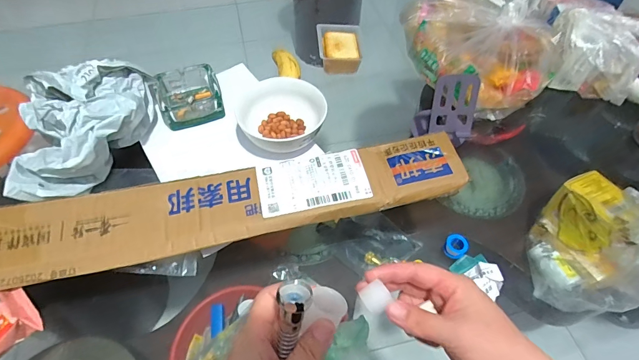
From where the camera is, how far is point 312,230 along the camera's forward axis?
62.8cm

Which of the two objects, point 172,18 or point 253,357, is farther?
point 172,18

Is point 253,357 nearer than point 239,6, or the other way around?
point 253,357

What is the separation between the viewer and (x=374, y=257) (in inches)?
23.58

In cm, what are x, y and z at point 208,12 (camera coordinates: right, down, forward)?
(-45.4, -68.3, 147.8)

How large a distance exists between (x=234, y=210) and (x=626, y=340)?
3.177 ft

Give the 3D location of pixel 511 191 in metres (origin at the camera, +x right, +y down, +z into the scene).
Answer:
(0.369, 0.022, 0.697)

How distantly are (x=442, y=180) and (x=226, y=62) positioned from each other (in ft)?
3.642

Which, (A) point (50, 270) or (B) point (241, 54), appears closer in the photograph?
(A) point (50, 270)

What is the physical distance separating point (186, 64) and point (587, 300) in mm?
1276

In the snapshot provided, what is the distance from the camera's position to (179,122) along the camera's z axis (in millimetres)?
539

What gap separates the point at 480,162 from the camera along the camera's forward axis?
2.511 feet

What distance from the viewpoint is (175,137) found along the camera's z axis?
0.533 m

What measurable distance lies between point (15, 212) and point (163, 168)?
16.5cm

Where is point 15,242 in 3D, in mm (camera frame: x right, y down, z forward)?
(-324, 67, 386)

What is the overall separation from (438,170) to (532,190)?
348 millimetres

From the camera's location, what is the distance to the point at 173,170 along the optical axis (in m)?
0.498

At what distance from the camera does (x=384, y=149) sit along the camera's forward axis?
0.462m

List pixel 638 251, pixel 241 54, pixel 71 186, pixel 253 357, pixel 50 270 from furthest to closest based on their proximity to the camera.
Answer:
pixel 241 54 > pixel 638 251 > pixel 71 186 > pixel 50 270 > pixel 253 357

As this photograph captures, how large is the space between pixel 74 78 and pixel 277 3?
1.295 meters

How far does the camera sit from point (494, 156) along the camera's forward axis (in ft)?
2.492

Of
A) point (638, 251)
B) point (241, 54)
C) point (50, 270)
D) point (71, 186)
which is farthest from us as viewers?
point (241, 54)

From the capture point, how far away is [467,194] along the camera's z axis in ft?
2.309
